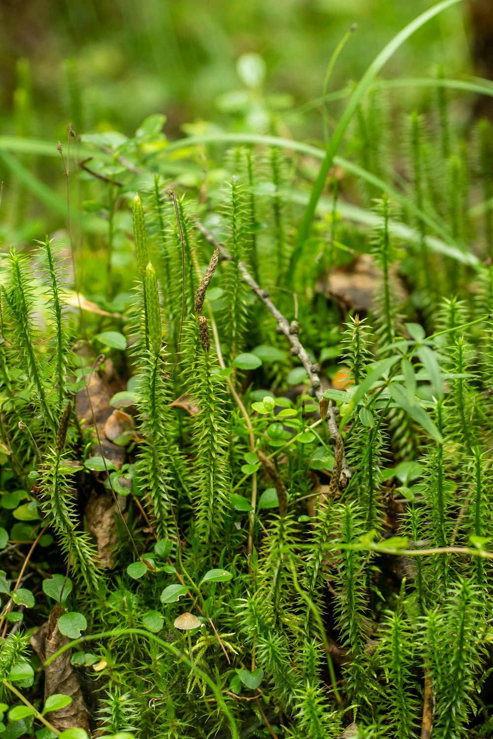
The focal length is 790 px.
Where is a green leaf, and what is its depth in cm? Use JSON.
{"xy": [414, 412], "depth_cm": 23.0}
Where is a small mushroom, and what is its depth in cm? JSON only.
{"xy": [187, 626], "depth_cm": 25.0}
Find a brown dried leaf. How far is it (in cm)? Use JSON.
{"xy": [60, 675], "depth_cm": 25.8}
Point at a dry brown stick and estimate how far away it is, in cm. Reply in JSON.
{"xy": [293, 341], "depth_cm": 29.9}
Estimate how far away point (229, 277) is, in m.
0.31
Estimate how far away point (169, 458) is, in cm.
27.8
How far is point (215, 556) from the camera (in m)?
0.28
